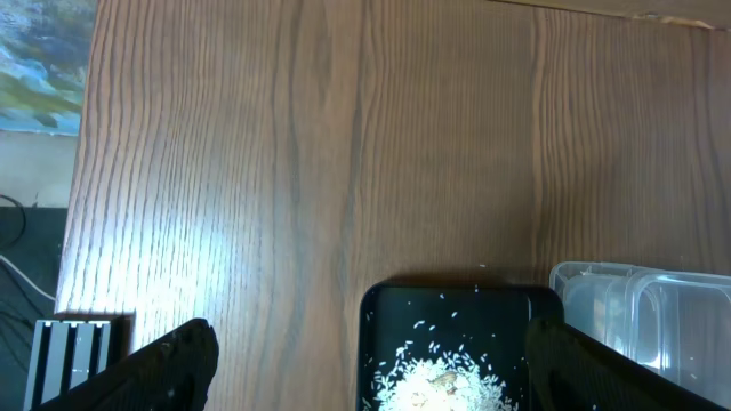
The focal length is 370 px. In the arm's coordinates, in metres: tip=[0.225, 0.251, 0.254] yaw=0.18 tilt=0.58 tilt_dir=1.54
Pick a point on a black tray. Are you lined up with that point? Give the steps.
Black tray: at (496, 309)
Going straight down, the gripper lands at: (327, 271)
Gap right in the picture ≈ 0.168 m
Gap up in the picture ≈ -0.038 m
Picture right, in the arm's axes = (cos(yaw), sin(yaw)) = (cos(0.18), sin(0.18)) = (0.984, 0.179)
Picture up, in the arm's axes = (-sin(yaw), cos(yaw)) = (-0.179, 0.984)
Move = gap right × picture right + gap up × picture up = 0.168 × (0.984, 0.179) + (-0.038) × (-0.179, 0.984) = (0.172, -0.007) m
New position = tip + move = (0.225, 0.251) + (0.172, -0.007) = (0.397, 0.244) m
Distance to move = √(0.172² + (-0.007)²) = 0.172 m
Lined up (within 0.02 m)? 0.172 ≥ 0.02, so no
